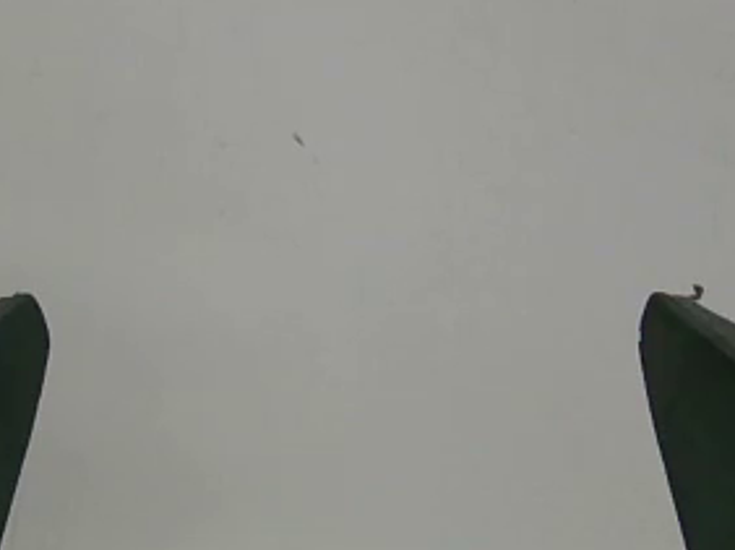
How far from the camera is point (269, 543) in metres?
0.362

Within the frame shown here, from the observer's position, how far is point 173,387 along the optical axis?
0.376 meters

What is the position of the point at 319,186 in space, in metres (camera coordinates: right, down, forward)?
(-0.020, -0.038, 0.430)

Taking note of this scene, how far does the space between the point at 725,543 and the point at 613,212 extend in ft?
1.175

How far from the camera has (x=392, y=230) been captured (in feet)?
1.411

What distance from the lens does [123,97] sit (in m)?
0.422

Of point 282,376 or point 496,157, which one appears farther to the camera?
point 496,157

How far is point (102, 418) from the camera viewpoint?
0.364 meters

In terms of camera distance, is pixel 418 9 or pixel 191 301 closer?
pixel 191 301

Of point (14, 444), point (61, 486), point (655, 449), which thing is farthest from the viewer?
point (655, 449)

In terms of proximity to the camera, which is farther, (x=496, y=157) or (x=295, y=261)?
(x=496, y=157)

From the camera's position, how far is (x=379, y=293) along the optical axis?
416mm

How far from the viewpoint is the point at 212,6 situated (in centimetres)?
45.6

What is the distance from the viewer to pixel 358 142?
1.460ft

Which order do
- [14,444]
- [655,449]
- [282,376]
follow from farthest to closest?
1. [655,449]
2. [282,376]
3. [14,444]

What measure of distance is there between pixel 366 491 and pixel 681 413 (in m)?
0.254

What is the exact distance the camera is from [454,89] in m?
0.473

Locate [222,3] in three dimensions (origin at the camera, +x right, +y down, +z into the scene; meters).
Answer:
(-0.066, -0.124, 0.458)

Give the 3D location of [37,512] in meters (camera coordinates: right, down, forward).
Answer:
(-0.110, 0.079, 0.345)

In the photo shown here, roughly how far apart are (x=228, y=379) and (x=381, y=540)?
0.080 metres

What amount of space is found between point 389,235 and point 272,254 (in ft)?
0.169

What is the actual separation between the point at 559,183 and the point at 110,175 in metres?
0.199

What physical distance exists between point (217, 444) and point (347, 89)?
172 mm
